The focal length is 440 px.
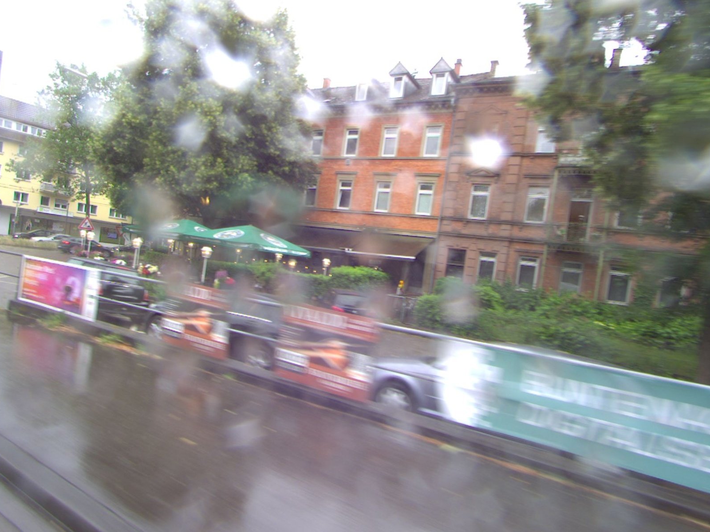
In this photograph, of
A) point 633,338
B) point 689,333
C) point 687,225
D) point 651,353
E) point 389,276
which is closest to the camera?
point 687,225

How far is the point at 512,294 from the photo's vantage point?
23860 mm

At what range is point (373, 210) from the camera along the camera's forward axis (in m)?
28.4

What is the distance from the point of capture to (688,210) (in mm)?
10776

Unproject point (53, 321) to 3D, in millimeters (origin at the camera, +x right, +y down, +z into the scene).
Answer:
(-4936, 877, 6946)

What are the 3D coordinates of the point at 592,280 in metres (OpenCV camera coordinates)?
(11.92, 0.72, 22.53)

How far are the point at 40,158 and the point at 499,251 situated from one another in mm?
39563

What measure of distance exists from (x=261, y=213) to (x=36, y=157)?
904 inches

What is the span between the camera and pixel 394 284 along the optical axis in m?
27.1

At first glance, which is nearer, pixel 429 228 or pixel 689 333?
pixel 689 333

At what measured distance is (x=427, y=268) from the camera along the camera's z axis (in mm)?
26501

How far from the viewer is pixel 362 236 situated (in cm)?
2731

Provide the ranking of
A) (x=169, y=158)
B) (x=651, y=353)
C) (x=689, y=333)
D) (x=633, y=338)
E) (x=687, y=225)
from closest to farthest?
1. (x=687, y=225)
2. (x=651, y=353)
3. (x=689, y=333)
4. (x=633, y=338)
5. (x=169, y=158)

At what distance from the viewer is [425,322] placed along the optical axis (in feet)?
62.1

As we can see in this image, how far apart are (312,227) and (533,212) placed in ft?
47.9

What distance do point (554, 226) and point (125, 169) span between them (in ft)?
74.5

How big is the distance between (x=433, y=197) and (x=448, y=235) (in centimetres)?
257

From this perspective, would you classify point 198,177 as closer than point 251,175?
Yes

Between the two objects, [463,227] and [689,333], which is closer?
[689,333]

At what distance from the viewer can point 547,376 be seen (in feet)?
12.1

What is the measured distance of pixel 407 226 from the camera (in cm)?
2723

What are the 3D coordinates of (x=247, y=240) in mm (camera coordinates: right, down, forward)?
(-4179, -931, 16928)

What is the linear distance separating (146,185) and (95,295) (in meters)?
17.6
